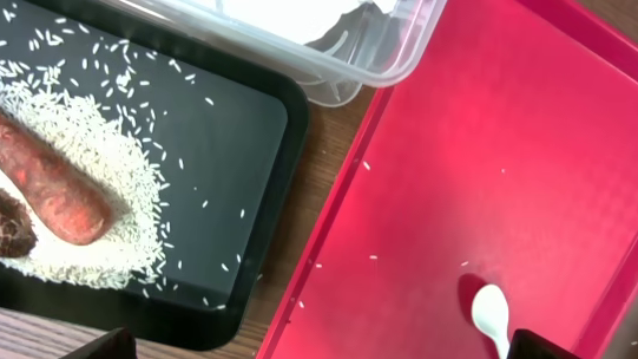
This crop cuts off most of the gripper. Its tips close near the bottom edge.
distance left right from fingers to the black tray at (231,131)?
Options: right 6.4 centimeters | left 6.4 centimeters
left 6.4 centimeters
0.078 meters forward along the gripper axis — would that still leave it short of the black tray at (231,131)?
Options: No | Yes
Yes
